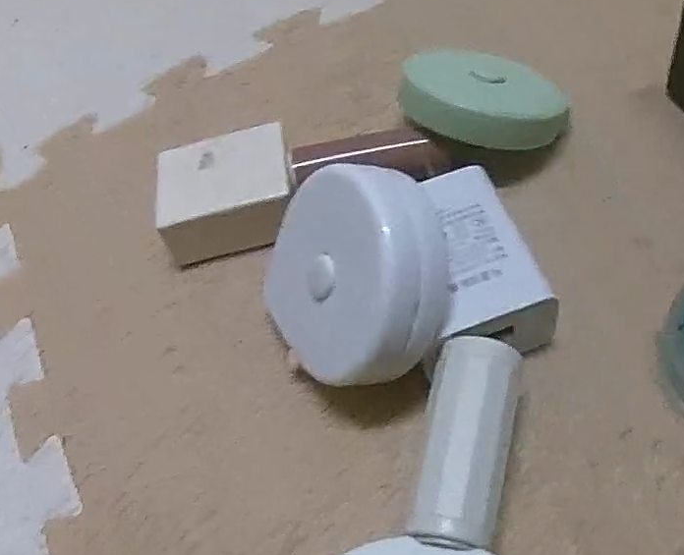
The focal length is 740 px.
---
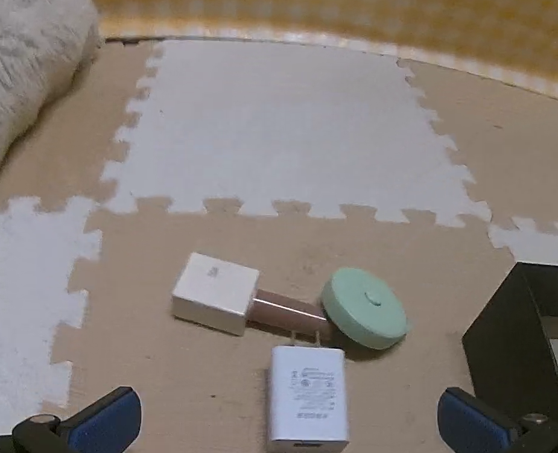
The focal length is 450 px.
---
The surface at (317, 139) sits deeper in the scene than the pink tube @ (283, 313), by 14cm.
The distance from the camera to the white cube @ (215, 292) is 23cm.
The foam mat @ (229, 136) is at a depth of 36cm.
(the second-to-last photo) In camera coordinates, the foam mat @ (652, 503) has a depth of 16cm.
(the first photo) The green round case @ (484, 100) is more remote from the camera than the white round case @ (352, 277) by 4cm.
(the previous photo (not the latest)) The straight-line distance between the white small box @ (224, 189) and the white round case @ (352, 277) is 6cm.
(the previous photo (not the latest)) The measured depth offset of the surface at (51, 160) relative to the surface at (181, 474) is 8cm.
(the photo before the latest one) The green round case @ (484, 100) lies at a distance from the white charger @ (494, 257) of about 5cm.
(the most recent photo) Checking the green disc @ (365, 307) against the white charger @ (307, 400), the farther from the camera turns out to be the green disc.
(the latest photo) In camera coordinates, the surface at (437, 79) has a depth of 50cm.
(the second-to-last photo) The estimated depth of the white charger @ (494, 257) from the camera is 18cm.
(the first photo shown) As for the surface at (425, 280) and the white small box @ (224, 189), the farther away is the white small box @ (224, 189).
